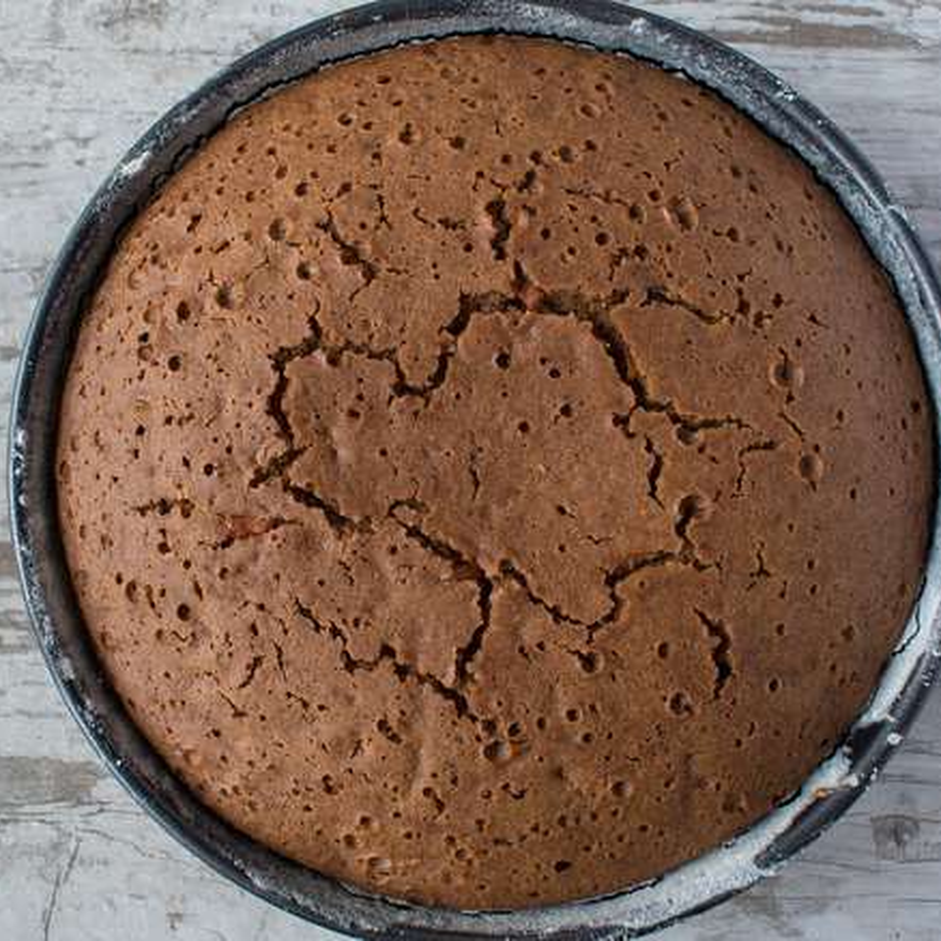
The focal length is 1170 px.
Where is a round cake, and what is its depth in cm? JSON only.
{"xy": [493, 469], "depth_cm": 30.0}
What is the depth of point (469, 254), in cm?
30.9
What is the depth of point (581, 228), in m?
0.310
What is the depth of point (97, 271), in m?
0.357
